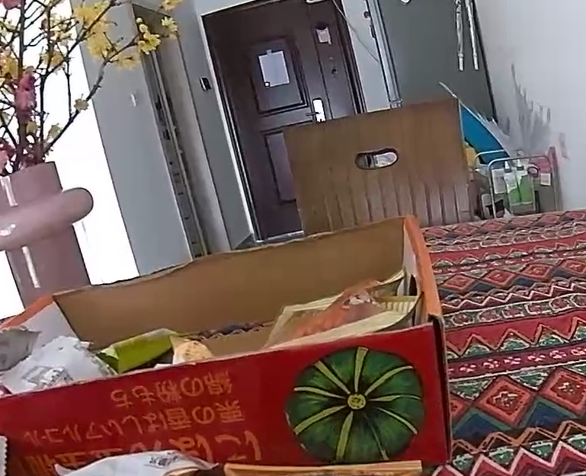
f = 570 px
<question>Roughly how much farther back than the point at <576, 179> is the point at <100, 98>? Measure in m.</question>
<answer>1.24</answer>
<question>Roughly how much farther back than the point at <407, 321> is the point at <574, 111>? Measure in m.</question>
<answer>1.37</answer>
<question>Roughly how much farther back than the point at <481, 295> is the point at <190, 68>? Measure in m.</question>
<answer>3.82</answer>
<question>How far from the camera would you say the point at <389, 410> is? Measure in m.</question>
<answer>0.22</answer>
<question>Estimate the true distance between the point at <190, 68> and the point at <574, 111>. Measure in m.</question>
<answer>3.24</answer>
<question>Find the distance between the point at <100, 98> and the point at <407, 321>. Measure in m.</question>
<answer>3.03</answer>
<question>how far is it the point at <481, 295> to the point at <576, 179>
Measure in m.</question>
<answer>1.51</answer>
